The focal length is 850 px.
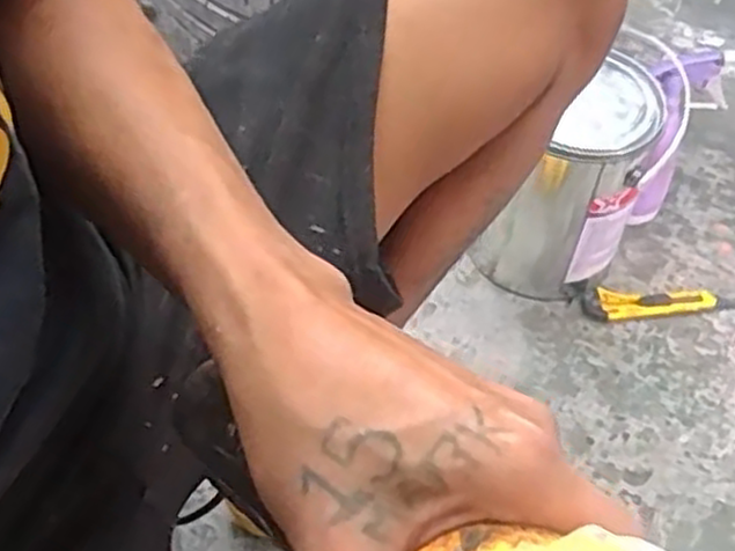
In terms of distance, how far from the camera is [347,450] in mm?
234

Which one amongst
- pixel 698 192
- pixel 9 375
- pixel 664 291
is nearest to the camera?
pixel 9 375

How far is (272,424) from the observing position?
0.795ft

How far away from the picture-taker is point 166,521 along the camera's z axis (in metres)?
0.447

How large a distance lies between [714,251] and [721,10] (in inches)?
19.10

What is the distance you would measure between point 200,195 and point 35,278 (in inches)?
2.86

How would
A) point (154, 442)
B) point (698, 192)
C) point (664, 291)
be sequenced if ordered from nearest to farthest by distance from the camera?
point (154, 442), point (664, 291), point (698, 192)

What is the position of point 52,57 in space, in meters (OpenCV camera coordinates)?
(-0.118, -0.082, 0.325)

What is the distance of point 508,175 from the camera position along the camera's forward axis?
507 millimetres

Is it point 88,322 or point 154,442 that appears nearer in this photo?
point 88,322

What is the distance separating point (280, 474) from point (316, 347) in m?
0.037

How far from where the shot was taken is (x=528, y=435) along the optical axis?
0.762ft

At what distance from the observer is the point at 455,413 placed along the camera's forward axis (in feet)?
0.771

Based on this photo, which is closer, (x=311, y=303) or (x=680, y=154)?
(x=311, y=303)

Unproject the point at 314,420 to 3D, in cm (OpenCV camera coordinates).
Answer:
(-1.5, 4.0, 23.6)

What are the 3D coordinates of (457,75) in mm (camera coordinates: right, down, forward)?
(52, -114, 483)

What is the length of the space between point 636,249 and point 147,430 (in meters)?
0.653

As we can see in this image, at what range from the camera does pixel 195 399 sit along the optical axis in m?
0.334

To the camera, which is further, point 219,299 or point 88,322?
point 88,322

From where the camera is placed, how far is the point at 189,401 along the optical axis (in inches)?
13.18

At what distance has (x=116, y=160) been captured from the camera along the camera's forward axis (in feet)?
0.990

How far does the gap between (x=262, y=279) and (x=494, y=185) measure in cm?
27.5

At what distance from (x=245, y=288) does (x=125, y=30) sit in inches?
5.63
